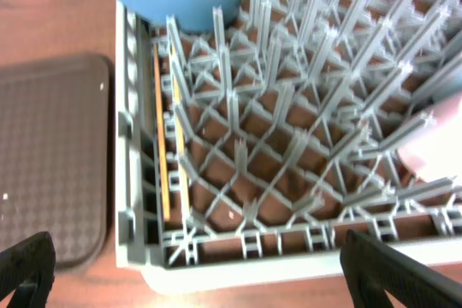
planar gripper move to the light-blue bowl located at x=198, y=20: 0.2 in left, 3.1 in up
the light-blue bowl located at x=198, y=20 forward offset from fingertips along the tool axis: 11.4 in
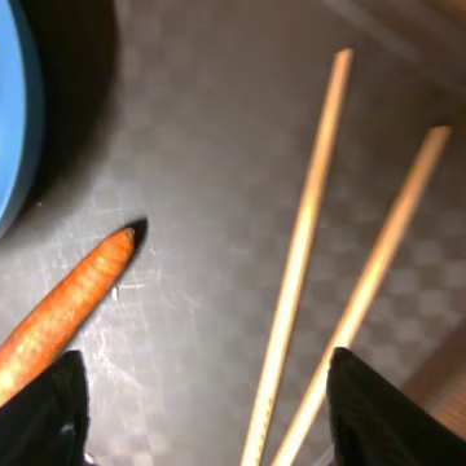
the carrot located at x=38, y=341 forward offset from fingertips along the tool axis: 3.7 in
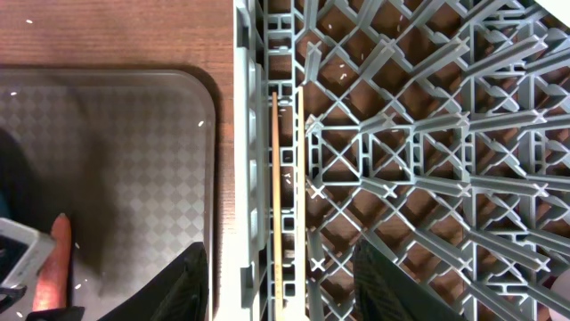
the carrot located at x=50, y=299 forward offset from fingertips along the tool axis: 5.3 in
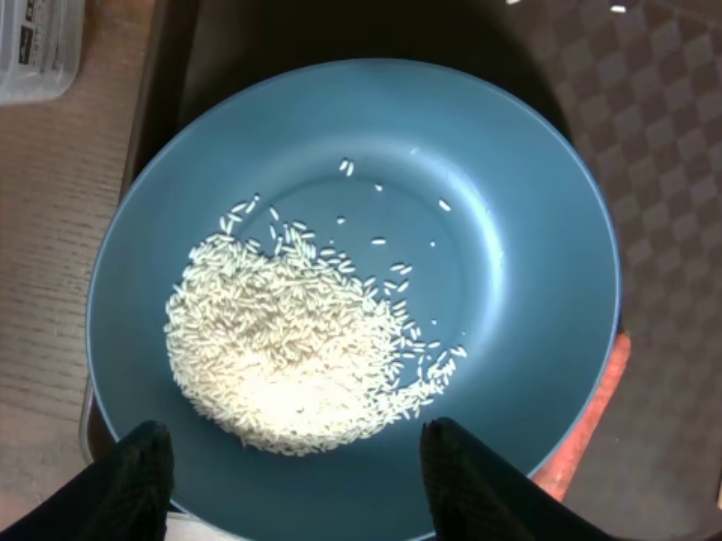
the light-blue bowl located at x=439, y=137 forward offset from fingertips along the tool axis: 4.9 in
